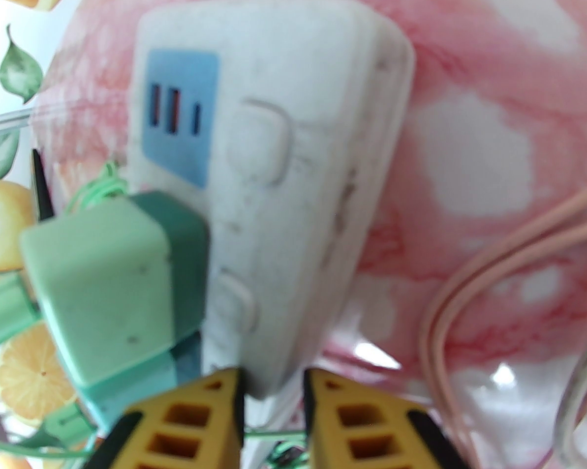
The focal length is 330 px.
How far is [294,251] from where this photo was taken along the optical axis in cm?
6.5

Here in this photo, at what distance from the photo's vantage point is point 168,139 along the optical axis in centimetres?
8.0

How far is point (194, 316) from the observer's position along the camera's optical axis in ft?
0.287

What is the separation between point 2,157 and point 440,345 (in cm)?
74.6

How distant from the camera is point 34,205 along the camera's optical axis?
391mm

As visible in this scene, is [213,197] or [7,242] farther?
[7,242]

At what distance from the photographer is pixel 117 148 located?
171 mm

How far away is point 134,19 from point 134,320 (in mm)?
154

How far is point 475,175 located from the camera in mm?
65

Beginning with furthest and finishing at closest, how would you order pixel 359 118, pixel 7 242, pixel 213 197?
1. pixel 7 242
2. pixel 213 197
3. pixel 359 118

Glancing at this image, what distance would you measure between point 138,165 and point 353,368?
0.320ft

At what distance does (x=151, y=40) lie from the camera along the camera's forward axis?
0.242 feet

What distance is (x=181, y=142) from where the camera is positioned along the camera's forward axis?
0.252ft

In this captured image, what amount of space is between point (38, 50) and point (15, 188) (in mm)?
341

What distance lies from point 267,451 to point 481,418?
9.8cm

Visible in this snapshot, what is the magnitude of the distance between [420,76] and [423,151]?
1.8cm

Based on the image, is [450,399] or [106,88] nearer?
[450,399]

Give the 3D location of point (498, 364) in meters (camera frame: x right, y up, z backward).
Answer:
(0.057, -0.036, -0.071)

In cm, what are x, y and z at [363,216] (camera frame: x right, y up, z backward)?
(1.6, 0.4, -7.4)

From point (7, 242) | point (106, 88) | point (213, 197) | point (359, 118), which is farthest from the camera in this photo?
point (7, 242)

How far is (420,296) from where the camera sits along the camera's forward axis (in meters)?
0.083

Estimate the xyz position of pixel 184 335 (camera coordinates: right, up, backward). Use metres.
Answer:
(-0.031, -0.029, -0.088)
